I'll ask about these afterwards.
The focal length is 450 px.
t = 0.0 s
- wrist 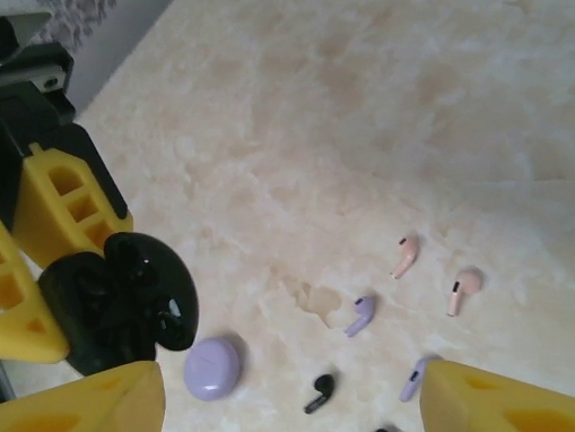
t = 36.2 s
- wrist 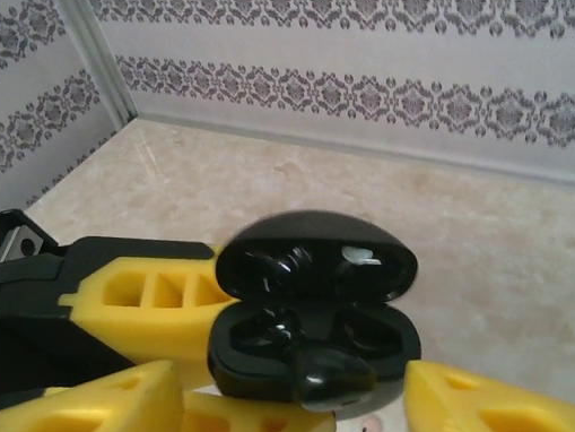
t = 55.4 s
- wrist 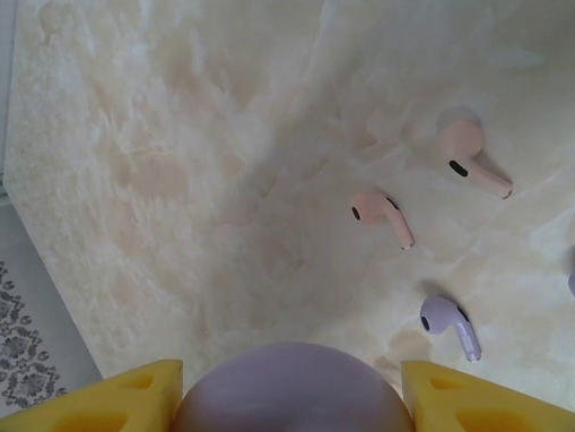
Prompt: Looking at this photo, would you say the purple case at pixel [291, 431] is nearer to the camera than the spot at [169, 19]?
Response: yep

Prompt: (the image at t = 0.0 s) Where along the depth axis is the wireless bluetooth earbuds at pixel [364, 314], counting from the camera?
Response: The wireless bluetooth earbuds at pixel [364, 314] sits about 32.4 cm away.

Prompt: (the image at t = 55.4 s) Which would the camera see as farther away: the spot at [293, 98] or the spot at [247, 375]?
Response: The spot at [293, 98], it's more distant.

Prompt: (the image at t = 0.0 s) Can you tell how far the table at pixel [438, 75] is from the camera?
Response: Estimated at 39.4 cm.

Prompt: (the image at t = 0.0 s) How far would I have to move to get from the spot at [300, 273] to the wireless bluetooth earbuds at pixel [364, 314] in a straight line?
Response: About 7.1 cm.

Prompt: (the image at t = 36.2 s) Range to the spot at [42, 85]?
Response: Somewhere near 74.7 cm.

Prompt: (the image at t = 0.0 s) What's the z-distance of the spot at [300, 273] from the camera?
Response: Its depth is about 37.4 cm.

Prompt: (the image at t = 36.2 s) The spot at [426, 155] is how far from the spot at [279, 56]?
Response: About 25.6 cm.

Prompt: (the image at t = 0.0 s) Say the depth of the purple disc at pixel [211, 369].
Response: It's 35.0 cm away.

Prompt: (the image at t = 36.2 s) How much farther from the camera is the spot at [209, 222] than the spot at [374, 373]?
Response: Roughly 51.5 cm.

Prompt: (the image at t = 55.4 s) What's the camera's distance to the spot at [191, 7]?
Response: Roughly 25.0 cm from the viewpoint.

